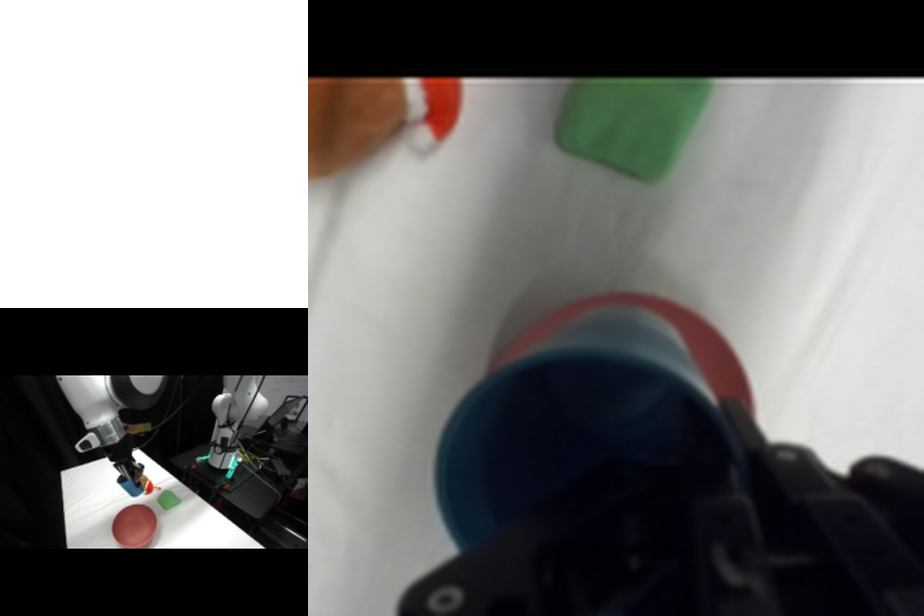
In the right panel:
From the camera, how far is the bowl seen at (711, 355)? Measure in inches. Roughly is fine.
about 13 in
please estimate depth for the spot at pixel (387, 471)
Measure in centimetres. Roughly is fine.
about 34 cm
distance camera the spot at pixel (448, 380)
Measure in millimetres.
about 348 mm
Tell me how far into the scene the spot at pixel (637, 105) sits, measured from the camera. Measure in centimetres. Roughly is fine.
about 32 cm
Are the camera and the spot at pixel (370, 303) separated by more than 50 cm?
no
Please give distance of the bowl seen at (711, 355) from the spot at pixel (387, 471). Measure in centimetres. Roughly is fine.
about 23 cm
